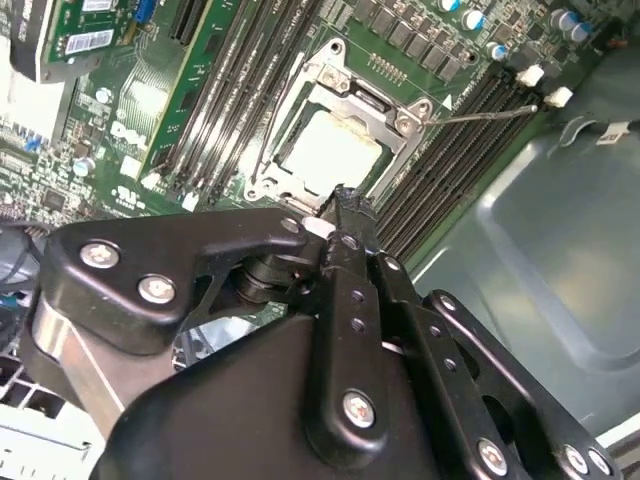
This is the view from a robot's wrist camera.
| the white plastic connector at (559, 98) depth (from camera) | 19.2 cm |
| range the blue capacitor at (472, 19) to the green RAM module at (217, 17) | 11.6 cm |
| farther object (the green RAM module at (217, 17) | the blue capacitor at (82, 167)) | The blue capacitor |
